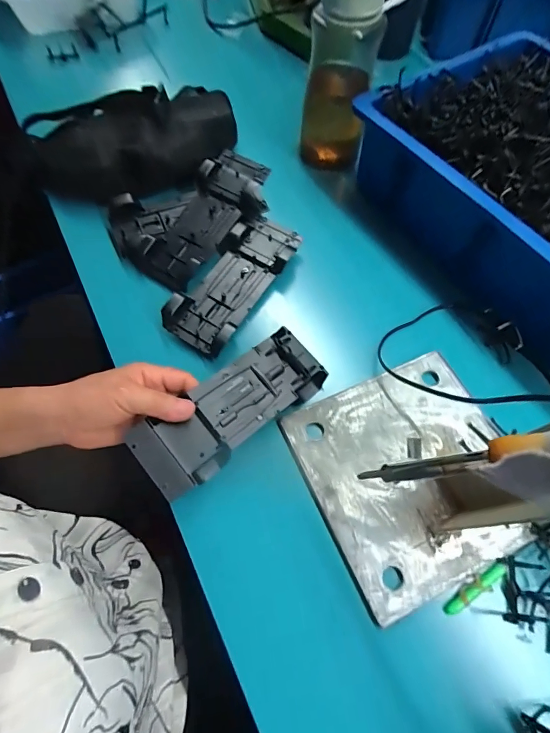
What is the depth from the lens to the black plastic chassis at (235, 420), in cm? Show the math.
Opposite edges: (144, 469), (315, 358)
True span parallel to the image plane ≈ 19.9 cm
Apparent span = √((315 - 144)² + (469 - 358)²) = 204 px
Focal length ≈ 390 px
Depth = focal length · true span / apparent span = 390 · 19.9 / 204 = 38.0 cm
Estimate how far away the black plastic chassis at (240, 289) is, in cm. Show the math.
Opposite edges: (273, 224), (182, 342)
True span parallel to the image plane ≈ 17.4 cm
Apparent span = √((273 - 182)² + (342 - 224)²) = 149 px
Depth = focal length · true span / apparent span = 390 · 17.4 / 149 = 45.5 cm
